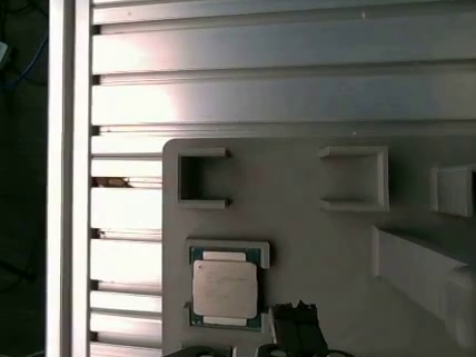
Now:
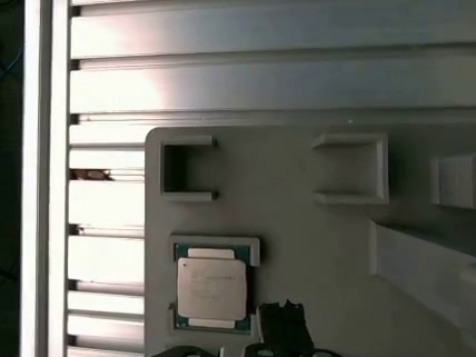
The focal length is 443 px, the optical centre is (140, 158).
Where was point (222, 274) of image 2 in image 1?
[235, 275]
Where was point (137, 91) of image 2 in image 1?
[154, 105]
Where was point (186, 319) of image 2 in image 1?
[201, 317]
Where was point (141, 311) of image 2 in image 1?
[159, 310]
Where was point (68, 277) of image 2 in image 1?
[90, 278]
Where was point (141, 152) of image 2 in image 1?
[159, 162]
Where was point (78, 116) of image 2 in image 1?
[99, 127]
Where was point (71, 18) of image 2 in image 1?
[92, 36]
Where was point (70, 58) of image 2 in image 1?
[92, 73]
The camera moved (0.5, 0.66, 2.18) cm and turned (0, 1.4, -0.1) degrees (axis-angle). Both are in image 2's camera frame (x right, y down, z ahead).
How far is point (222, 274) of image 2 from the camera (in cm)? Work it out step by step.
In image 1: (235, 275)
Lens distortion: small
With the camera's turn undone = (235, 275) rotated by (0, -1.4, 0.1) degrees = (224, 275)
Parallax in x = 224 − 222 = 2 px, too small to triangulate
Depth ≈ 26.7 cm
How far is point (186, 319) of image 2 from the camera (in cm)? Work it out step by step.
In image 1: (201, 317)
Lens distortion: small
With the camera's turn undone = (201, 317) rotated by (0, -1.4, 0.1) degrees = (190, 317)
Parallax in x = 190 − 186 = 4 px, too small to triangulate
Depth ≈ 27.4 cm
